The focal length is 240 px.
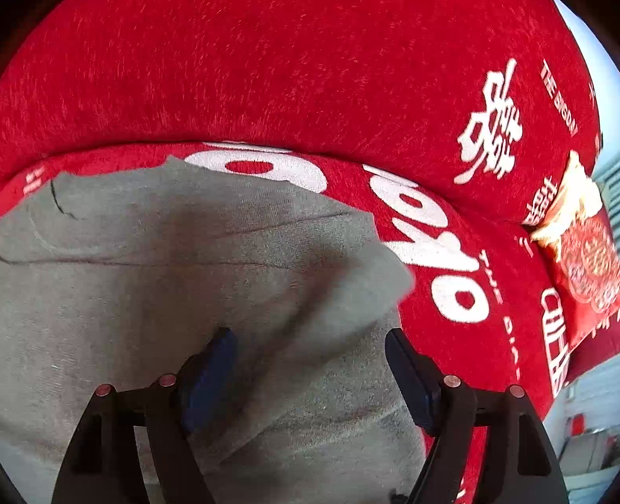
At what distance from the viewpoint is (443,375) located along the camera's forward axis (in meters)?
0.072

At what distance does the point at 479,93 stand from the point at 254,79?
0.771 ft

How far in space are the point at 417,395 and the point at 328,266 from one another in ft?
0.349

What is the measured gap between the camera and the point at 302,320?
0.136 m

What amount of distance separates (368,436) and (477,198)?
37.6cm

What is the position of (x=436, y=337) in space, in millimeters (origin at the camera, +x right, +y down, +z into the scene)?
(112, 74, 185)

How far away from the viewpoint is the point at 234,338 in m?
0.110

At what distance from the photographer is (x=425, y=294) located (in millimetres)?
207

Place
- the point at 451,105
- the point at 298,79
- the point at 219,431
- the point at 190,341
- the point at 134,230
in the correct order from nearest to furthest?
1. the point at 219,431
2. the point at 190,341
3. the point at 134,230
4. the point at 298,79
5. the point at 451,105

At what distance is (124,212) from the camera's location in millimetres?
140

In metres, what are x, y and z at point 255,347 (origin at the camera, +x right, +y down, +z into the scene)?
(-0.030, 0.052, 0.124)

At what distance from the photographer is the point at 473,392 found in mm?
59

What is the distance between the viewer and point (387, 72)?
0.158 m

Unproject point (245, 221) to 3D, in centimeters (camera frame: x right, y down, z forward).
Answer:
(-4.5, -2.1, 16.6)

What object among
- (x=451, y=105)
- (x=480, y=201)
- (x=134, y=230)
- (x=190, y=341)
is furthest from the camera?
(x=480, y=201)

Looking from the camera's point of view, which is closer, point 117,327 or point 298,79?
point 117,327

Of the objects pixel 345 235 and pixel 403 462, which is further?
pixel 345 235

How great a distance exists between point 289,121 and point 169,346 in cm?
19.8

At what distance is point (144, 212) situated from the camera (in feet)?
0.476

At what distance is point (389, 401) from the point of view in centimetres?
11.7

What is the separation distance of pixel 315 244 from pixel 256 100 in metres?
0.128

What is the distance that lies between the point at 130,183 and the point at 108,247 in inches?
2.48
